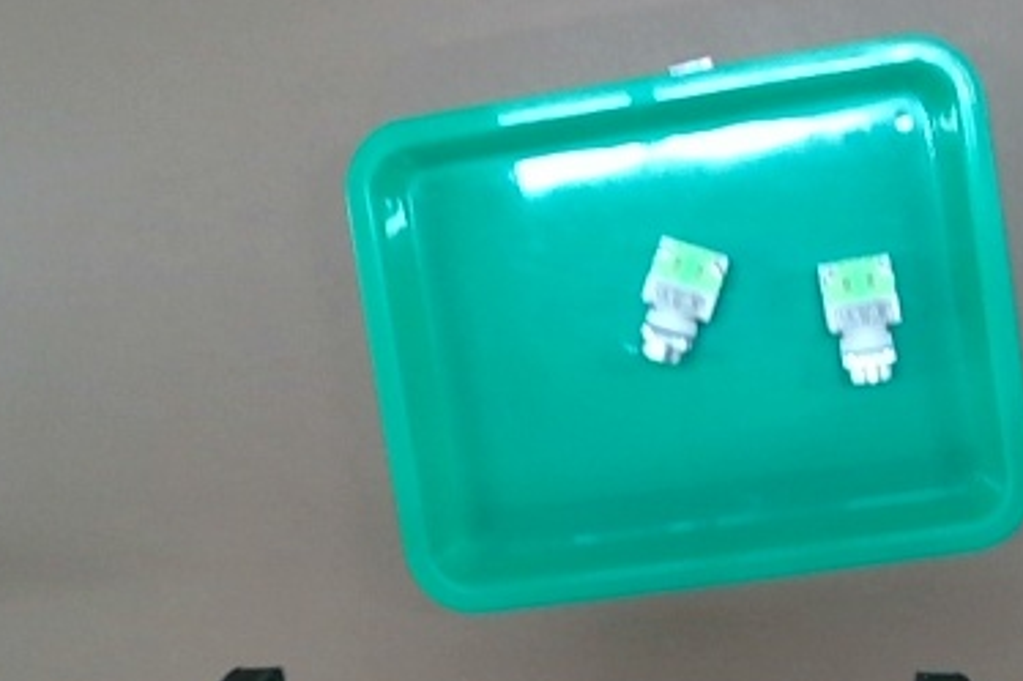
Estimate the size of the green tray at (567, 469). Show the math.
Real span: about 32.9 cm
Edges: (379, 385), (1008, 281)
Span in the image = sqrt((1008 - 379)^2 + (385 - 281)^2) = 638 px
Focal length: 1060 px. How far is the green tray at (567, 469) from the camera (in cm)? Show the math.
Depth = focal length * real span / span in the image = 1060 * 32.9 / 638 = 54.7 cm
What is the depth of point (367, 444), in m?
0.60
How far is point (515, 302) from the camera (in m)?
0.58
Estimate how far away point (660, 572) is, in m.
0.56
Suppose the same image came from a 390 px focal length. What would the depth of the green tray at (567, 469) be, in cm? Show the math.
Depth = focal length * real span / span in the image = 390 * 32.9 / 638 = 20.1 cm
